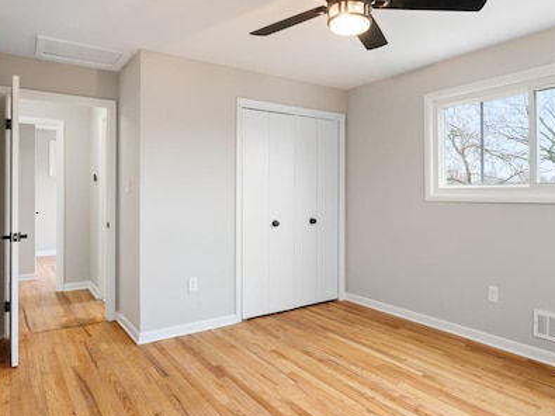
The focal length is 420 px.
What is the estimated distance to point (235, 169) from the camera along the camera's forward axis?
4.01 m

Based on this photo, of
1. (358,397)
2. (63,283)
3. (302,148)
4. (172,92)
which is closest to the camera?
(358,397)

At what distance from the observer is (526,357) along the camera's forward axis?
9.71 feet

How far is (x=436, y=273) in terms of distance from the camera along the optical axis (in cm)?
368

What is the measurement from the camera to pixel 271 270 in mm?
4289

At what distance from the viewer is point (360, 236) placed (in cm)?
456

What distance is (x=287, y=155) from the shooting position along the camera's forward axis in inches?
171

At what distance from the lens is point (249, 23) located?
289 cm

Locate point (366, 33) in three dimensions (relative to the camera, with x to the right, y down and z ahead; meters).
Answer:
(0.47, -0.91, 2.11)

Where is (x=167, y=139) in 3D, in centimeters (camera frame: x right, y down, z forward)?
(-91, -59, 367)

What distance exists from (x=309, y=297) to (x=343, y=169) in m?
1.48

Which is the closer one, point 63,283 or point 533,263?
point 533,263

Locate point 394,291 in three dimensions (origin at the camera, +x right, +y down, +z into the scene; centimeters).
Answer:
(119, 84, 413)

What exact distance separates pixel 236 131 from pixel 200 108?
39cm

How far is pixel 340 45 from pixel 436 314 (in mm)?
2489

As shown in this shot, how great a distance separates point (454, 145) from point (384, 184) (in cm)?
84

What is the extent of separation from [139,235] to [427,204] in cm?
253

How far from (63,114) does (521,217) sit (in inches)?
208

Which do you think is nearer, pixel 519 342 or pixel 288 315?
pixel 519 342

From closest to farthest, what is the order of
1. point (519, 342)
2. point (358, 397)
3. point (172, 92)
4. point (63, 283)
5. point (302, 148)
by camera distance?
point (358, 397)
point (519, 342)
point (172, 92)
point (302, 148)
point (63, 283)

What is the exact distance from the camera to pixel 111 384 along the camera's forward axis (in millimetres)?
2878

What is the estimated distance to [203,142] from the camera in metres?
3.84

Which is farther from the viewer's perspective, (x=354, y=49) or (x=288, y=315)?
(x=288, y=315)
